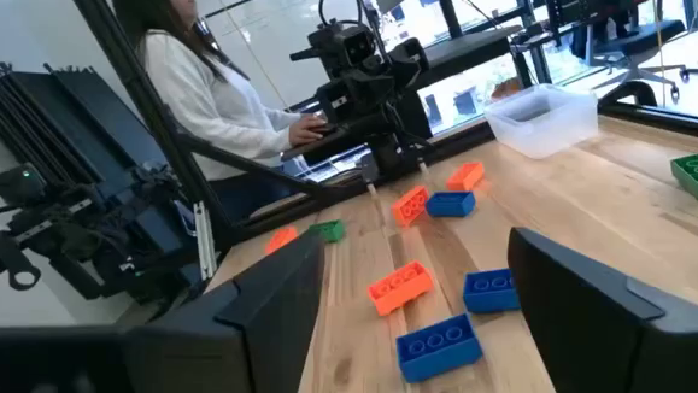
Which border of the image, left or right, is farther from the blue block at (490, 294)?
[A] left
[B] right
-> A
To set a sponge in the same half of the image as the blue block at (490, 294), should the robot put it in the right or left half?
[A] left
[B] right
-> B
